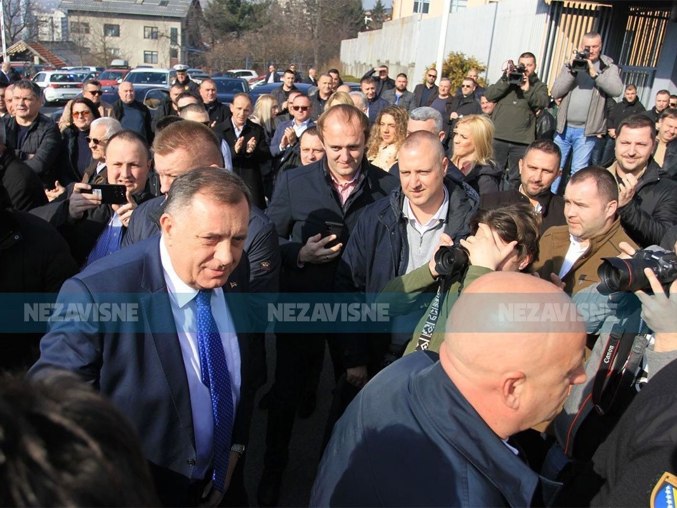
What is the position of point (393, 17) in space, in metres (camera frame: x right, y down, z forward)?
(4.16, -18.04, 43.37)

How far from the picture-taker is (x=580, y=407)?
2.36 metres

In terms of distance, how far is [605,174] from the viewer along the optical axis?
124 inches

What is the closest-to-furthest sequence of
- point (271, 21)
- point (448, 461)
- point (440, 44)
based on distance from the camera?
1. point (448, 461)
2. point (440, 44)
3. point (271, 21)

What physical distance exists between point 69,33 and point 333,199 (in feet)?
191

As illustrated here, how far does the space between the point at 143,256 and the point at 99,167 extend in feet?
8.38

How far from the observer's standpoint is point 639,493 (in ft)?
4.82

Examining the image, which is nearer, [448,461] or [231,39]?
[448,461]

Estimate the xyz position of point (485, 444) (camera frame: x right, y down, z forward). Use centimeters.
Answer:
(36, 47, 141)

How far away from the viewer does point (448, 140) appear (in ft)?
29.0

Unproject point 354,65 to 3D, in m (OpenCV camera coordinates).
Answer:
(1.10, -12.56, 37.87)

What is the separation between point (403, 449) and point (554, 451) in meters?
1.05

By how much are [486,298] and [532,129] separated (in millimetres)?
6540

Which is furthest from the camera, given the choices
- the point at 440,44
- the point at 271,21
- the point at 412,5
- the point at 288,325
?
the point at 271,21

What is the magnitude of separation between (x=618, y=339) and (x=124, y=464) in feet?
7.01

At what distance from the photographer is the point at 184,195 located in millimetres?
1972

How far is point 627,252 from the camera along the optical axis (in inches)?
109

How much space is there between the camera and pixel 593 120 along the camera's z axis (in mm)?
7343

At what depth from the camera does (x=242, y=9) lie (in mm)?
50940

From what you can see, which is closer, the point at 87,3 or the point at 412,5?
the point at 412,5

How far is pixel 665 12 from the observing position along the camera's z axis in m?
12.1

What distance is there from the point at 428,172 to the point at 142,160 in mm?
1758

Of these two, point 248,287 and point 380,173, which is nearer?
point 248,287
